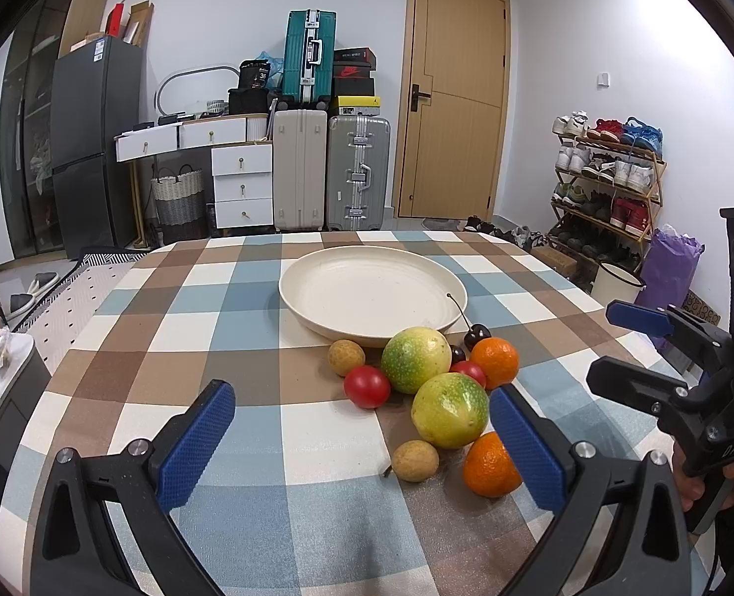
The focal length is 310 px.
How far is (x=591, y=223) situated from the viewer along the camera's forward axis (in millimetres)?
1633

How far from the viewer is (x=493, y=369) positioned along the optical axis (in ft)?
0.80

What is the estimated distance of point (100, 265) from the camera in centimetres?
146.1

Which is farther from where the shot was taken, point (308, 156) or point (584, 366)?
point (308, 156)

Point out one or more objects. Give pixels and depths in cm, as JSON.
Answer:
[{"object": "checked tablecloth", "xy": [251, 301], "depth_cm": 36.4}, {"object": "small tan longan", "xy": [415, 461], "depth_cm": 17.1}, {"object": "green-yellow passion fruit", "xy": [450, 410], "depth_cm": 18.3}, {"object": "cherry tomato", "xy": [367, 386], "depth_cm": 22.7}, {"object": "plate", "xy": [320, 286], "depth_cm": 39.4}]

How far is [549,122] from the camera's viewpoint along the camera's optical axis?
199.6 cm

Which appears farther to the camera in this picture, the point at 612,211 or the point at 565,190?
the point at 565,190

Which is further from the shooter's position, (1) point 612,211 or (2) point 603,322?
(1) point 612,211

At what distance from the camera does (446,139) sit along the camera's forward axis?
252.9 centimetres

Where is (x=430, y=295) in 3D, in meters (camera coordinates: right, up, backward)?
(0.085, 0.004, -0.403)

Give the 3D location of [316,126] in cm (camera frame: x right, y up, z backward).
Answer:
(-33.2, 113.4, -177.5)

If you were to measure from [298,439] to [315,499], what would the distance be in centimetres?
5.2

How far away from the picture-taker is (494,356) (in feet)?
0.81

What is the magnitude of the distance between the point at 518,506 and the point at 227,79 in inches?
108.21

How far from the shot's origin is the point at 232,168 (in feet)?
5.52

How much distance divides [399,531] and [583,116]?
2226 millimetres

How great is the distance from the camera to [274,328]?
322 millimetres

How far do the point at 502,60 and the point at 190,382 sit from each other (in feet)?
11.48
